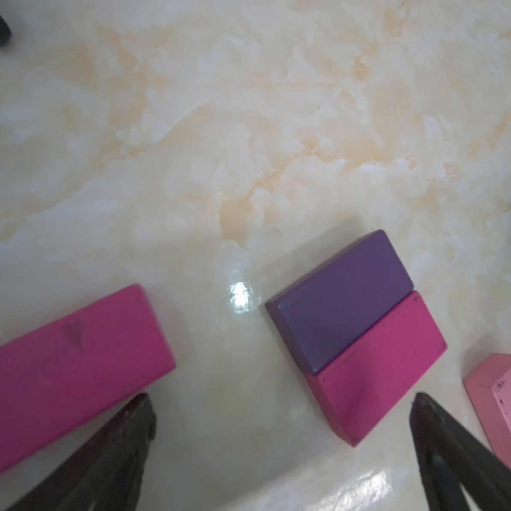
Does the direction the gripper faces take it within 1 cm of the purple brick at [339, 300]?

Nope

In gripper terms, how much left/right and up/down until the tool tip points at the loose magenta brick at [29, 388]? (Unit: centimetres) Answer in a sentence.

Move 7 cm to the left and 2 cm up.

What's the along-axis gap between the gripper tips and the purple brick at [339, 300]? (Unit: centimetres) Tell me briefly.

Approx. 3 cm.

